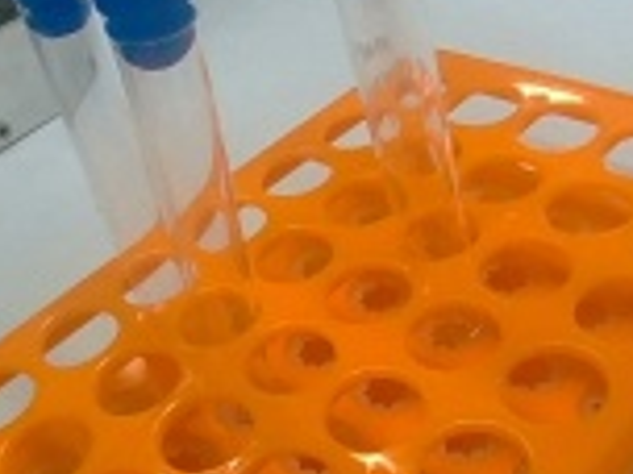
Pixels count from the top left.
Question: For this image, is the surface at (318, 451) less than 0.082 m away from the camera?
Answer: no

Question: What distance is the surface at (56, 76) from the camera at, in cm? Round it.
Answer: Somewhere near 18 cm.

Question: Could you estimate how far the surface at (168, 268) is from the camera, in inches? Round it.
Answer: 8 in or so.

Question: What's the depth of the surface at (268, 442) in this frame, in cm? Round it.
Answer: It's roughly 16 cm from the lens.

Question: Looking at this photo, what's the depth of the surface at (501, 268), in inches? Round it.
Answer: 7 in, roughly.

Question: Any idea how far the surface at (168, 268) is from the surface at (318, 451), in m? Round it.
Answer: Roughly 0.06 m.

